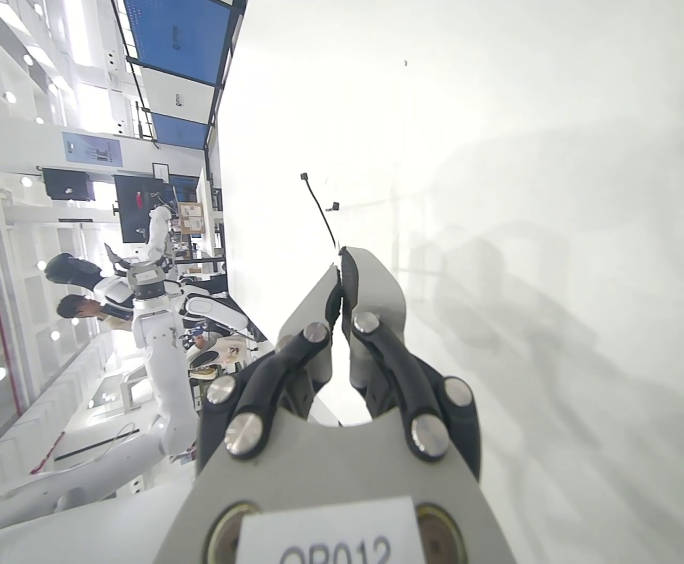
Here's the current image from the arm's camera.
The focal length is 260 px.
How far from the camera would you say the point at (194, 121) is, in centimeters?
About 414.1 cm from the camera.

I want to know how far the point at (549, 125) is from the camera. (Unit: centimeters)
9.2 cm.

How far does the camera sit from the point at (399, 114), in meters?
It's 0.155 m away.

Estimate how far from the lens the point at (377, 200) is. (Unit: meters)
About 0.178 m from the camera.

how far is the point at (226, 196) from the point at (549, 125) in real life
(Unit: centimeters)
About 76.2 cm, straight-line.

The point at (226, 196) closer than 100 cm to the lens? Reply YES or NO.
YES

